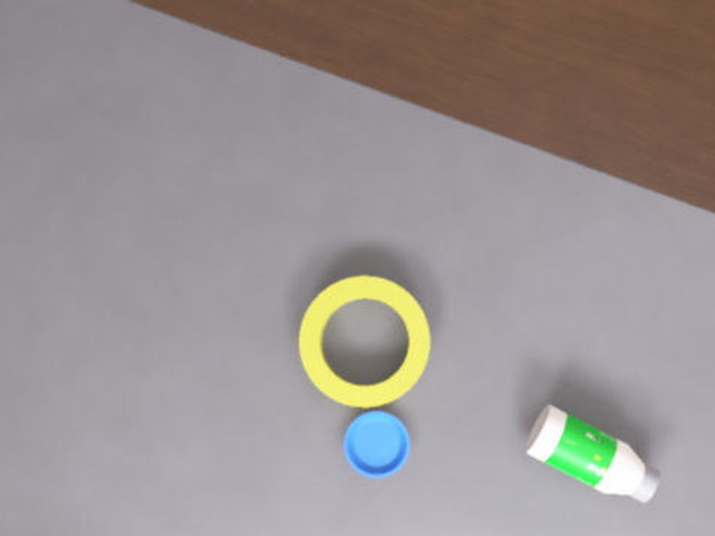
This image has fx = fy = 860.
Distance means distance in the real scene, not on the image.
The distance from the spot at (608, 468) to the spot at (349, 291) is 0.257 meters.
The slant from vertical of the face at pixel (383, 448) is 90 degrees.
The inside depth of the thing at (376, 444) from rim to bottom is 0.007 meters.
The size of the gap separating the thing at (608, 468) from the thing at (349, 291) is 0.107 meters.
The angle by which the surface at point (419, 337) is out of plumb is 90 degrees.
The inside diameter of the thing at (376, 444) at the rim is 0.050 meters.
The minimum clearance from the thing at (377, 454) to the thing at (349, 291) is 0.005 meters.
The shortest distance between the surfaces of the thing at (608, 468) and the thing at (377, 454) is 0.098 meters.
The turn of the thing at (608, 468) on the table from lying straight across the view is 27 degrees.
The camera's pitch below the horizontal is 84 degrees.
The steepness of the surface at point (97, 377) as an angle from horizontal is 0 degrees.
